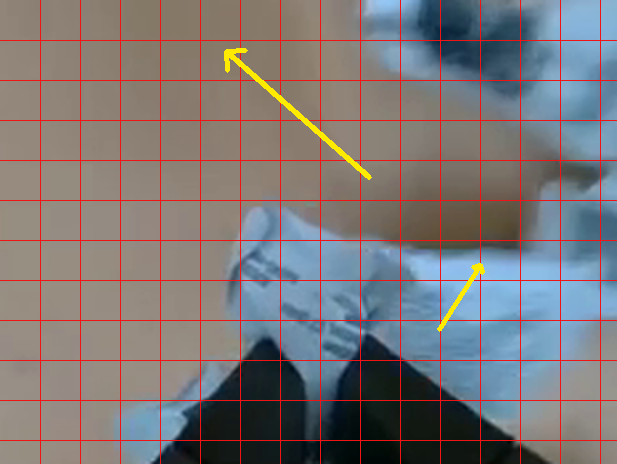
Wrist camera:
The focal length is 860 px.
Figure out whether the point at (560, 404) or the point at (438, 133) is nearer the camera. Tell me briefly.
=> Closer: the point at (438, 133)
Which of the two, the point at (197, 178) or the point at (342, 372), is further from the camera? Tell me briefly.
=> The point at (197, 178), it's more distant.
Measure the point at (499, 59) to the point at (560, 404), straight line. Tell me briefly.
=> Just about 0.078 m.
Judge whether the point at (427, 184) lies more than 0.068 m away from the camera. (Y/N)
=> Y
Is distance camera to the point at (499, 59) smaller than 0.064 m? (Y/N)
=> N
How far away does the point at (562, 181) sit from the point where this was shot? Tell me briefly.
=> I'd estimate 0.169 m.
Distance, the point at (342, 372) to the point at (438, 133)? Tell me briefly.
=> Roughly 0.080 m.
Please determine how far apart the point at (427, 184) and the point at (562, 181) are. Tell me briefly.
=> Roughly 0.026 m in a straight line.
